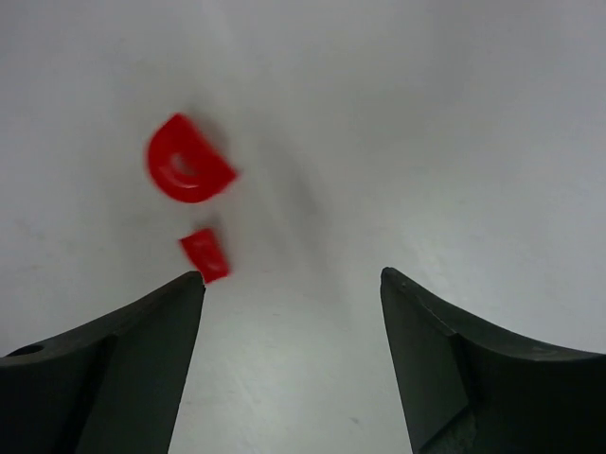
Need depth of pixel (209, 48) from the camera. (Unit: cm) Looks like 22 centimetres.
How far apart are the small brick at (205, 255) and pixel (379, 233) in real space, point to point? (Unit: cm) Estimated: 10 centimetres.
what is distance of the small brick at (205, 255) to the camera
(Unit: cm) The small brick at (205, 255) sits about 22 centimetres away.
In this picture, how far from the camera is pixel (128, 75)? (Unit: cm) That's 23 centimetres.
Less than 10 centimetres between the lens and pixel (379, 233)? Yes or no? no
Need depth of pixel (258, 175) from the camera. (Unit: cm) Around 23 centimetres.
